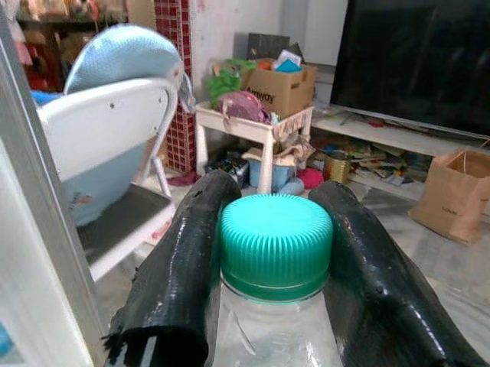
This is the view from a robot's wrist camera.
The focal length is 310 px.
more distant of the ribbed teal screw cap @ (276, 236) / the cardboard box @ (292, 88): the cardboard box
